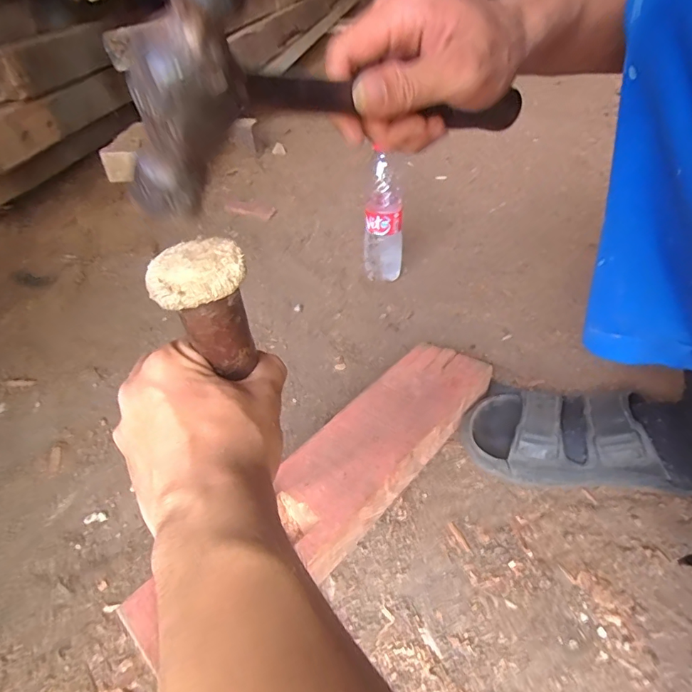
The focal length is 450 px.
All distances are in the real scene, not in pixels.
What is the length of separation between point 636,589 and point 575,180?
0.930 m

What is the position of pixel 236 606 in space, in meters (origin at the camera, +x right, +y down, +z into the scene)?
(-0.028, 0.068, 0.117)

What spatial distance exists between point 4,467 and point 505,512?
0.556 metres

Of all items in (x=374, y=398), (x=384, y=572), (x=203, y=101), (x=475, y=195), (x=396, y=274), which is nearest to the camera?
(x=203, y=101)

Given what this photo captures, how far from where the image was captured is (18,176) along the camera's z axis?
86.3cm

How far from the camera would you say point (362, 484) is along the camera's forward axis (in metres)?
0.415

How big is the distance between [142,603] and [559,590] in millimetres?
346

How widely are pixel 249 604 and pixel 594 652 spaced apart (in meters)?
0.363

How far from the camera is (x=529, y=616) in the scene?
1.225 ft

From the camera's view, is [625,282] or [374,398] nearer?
[625,282]

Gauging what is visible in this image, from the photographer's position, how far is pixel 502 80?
0.248m

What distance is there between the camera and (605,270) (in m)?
0.353

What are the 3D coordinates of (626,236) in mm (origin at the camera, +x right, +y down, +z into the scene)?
(206, -81, 331)

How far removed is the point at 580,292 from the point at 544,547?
0.448 meters

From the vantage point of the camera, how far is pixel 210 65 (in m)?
0.153

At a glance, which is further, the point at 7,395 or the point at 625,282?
the point at 7,395

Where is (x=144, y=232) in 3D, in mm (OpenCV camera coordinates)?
(-391, -221, 878)

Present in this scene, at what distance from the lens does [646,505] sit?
44.2cm

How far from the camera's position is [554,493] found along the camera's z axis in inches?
18.15

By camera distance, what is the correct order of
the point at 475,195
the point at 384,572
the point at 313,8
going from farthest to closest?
the point at 313,8 → the point at 475,195 → the point at 384,572

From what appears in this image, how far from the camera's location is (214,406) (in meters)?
0.215

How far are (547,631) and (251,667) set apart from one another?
0.363 metres

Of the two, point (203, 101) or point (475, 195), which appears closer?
point (203, 101)
